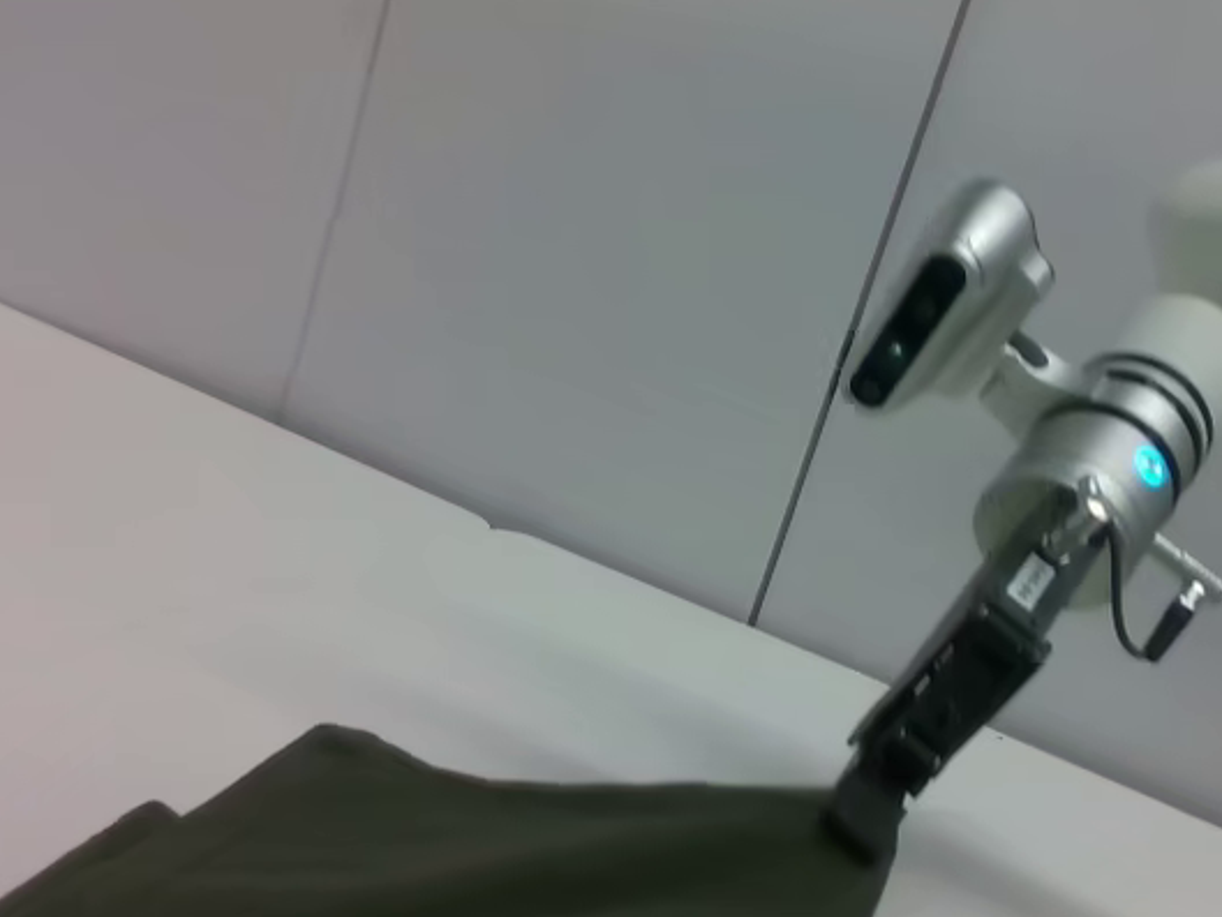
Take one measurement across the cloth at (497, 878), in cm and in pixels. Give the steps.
True size ≈ 31.0 cm
Opposite edges: (35, 878), (883, 878)
Size in the image = 883 - 35 = 848 px
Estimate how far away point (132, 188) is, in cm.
101.0
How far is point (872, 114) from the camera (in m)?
0.836
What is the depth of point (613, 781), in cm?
61.1
